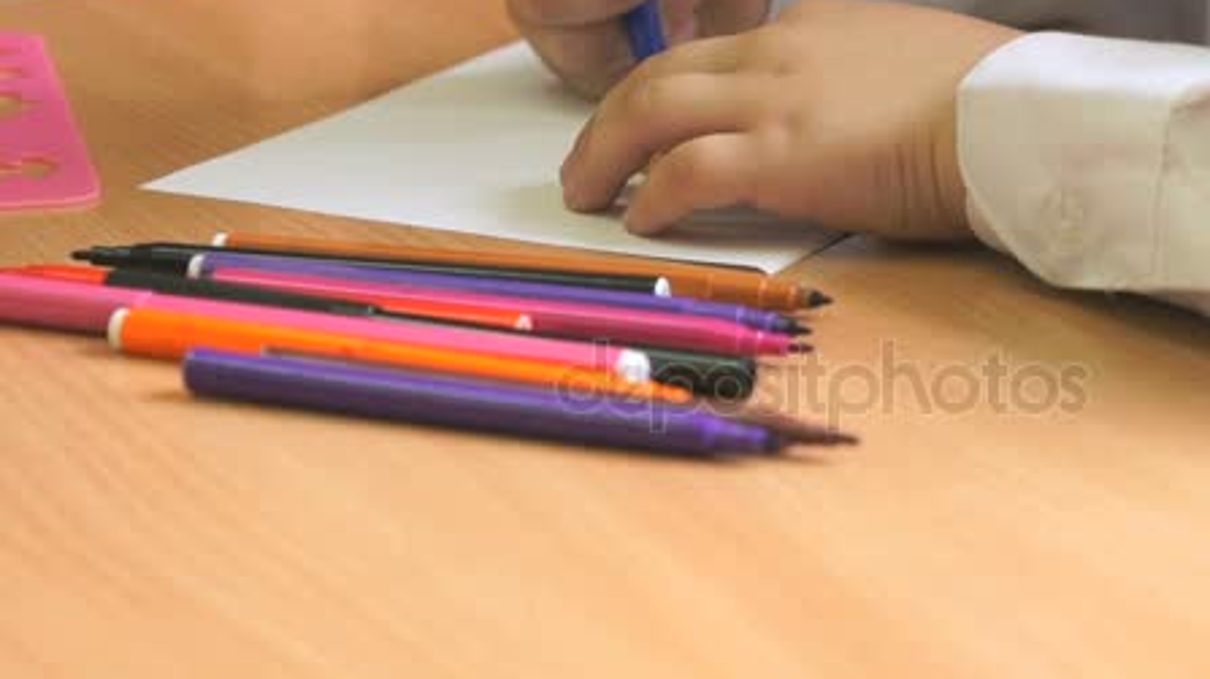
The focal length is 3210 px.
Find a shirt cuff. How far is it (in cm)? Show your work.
Position in the image: (1076, 152)
Endpoints: (1043, 277), (1105, 39)
Span in the image = sqrt((1105 - 1043)^2 + (277 - 39)^2) = 246 px
Real span ≈ 5.6 cm
Depth = focal length * real span / span in the image = 3210 * 5.6 / 246 = 73.1 cm
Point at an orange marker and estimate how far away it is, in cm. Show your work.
Position in the image: (564, 261)
Endpoints: (217, 239), (824, 298)
Span in the image = sqrt((824 - 217)^2 + (298 - 239)^2) = 610 px
Real span ≈ 13.4 cm
Depth = focal length * real span / span in the image = 3210 * 13.4 / 610 = 70.5 cm
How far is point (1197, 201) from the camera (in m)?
0.703
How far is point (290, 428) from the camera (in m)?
0.648
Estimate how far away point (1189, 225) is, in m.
0.704
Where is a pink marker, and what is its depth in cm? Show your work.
Position in the image: (537, 312)
Endpoints: (212, 274), (791, 344)
Span in the image = sqrt((791 - 212)^2 + (344 - 274)^2) = 583 px
Real span ≈ 12.3 cm
Depth = focal length * real span / span in the image = 3210 * 12.3 / 583 = 67.7 cm
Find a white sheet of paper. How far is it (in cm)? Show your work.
Position in the image: (472, 169)
Endpoints: (147, 185), (829, 233)
Span in the image = sqrt((829 - 147)^2 + (233 - 185)^2) = 684 px
Real span ≈ 17.6 cm
Depth = focal length * real span / span in the image = 3210 * 17.6 / 684 = 82.6 cm
